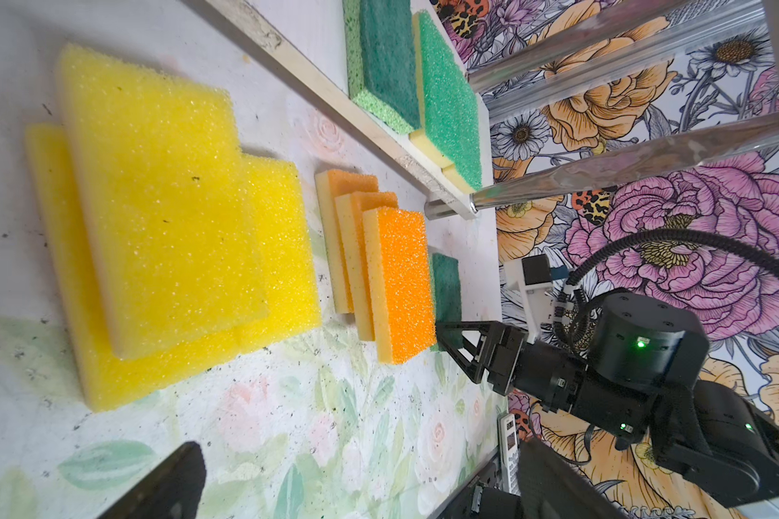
Question: If you slide a card upward over the picture from the bottom, which of the orange sponge at 395,228 or the green sponge at 379,30 disappears sooner?
1. the orange sponge
2. the green sponge
Answer: 1.

Question: With y pointing up, when moving the mouse from the orange sponge at 395,228 to the green sponge at 379,30, is the vertical offset negative or positive?
1. negative
2. positive
Answer: 2.

